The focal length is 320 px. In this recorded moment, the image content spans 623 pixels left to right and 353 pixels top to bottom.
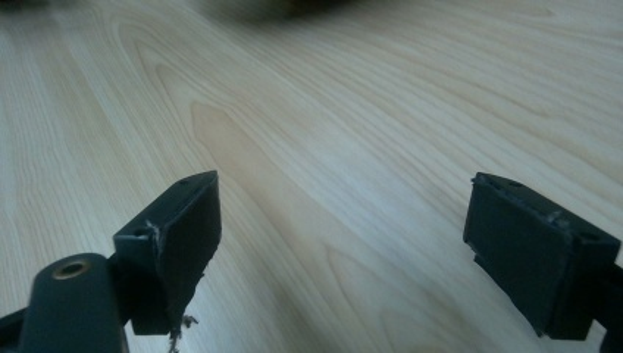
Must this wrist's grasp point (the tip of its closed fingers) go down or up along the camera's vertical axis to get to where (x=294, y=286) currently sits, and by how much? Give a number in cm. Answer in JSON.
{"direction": "down", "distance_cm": 3.5}

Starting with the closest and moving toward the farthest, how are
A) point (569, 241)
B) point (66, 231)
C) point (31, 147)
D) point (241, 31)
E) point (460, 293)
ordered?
point (569, 241) < point (460, 293) < point (66, 231) < point (31, 147) < point (241, 31)

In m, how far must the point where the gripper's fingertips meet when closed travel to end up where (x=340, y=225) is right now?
0.027

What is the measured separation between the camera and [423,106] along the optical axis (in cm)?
17.4

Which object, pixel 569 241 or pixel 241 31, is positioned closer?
pixel 569 241

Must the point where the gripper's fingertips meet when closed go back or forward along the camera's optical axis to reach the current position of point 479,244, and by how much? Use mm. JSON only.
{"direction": "back", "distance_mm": 24}

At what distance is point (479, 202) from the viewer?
8.7cm

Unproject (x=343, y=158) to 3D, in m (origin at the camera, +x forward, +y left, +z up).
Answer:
(0.158, -0.016, 0.009)

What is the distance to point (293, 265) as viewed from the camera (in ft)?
0.414

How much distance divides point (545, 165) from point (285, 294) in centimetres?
12.7

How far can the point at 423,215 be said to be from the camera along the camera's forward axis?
0.134 meters

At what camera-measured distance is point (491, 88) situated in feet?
0.581

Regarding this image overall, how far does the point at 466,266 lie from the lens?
0.390 feet

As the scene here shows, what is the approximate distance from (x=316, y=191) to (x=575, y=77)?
16.0cm

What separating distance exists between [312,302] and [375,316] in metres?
0.023

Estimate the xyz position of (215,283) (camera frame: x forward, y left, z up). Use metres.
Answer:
(0.124, 0.037, -0.042)

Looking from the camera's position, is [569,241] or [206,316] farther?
[206,316]

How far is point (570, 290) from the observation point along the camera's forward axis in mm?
63

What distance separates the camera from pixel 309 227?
0.136m

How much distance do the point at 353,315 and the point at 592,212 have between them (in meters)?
0.105

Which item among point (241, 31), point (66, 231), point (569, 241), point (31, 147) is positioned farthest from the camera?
point (241, 31)

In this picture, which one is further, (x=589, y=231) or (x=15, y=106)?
(x=15, y=106)

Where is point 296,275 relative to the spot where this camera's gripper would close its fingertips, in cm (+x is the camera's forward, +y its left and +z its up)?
(1.1, 1.5, -3.2)

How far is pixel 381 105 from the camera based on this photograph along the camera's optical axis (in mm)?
178

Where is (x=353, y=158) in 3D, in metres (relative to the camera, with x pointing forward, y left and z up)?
(0.157, -0.021, 0.009)

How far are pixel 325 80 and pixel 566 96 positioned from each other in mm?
131

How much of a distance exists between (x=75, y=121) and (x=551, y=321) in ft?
0.800
